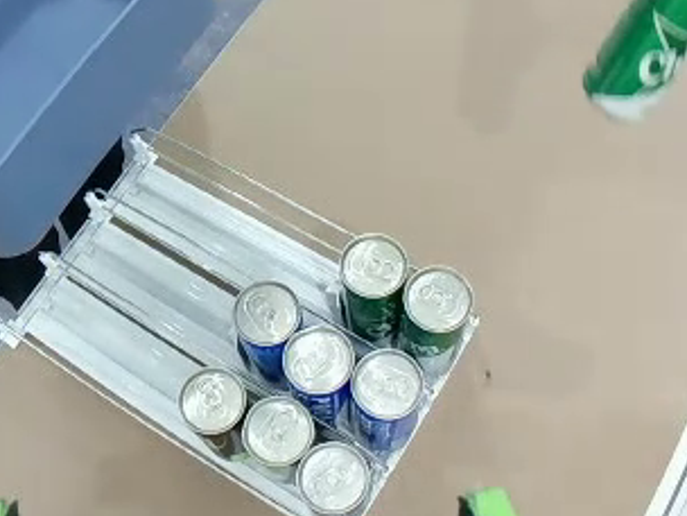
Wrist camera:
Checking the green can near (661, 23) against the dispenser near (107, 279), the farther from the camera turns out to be the dispenser.
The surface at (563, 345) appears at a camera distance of 728 millimeters.
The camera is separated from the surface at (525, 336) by 732 millimeters.
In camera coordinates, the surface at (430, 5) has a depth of 882 millimeters.
